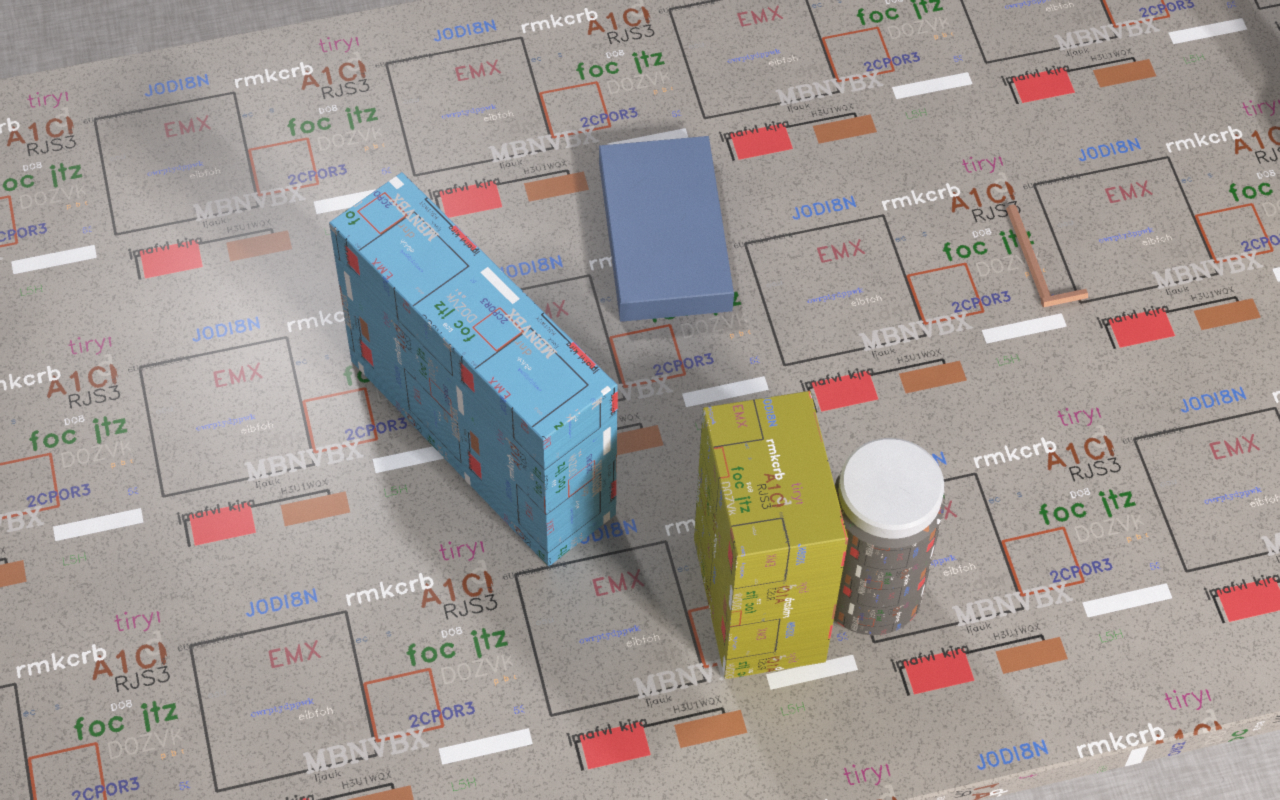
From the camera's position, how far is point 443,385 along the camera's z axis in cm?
159.8

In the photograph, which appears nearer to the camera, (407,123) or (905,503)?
(905,503)

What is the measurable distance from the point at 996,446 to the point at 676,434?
20.8 centimetres

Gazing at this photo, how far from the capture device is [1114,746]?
1597mm

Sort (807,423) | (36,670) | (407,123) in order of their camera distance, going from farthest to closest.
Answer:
(407,123) → (36,670) → (807,423)

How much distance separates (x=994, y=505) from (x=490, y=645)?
0.335m

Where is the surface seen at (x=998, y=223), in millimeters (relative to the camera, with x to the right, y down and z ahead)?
(244, -120, 1788)

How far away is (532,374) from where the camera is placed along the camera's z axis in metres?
1.532

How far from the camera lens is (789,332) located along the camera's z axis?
174.2cm

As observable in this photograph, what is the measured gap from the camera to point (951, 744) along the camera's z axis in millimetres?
1597

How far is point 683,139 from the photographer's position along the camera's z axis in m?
1.790

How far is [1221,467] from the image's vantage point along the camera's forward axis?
169.5cm

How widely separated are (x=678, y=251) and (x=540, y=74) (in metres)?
0.191

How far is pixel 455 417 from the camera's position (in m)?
1.618

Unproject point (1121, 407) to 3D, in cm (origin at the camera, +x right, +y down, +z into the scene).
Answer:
(31.5, 0.5, 171.7)

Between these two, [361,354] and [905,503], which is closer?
[905,503]

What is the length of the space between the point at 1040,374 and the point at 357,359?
0.448 m
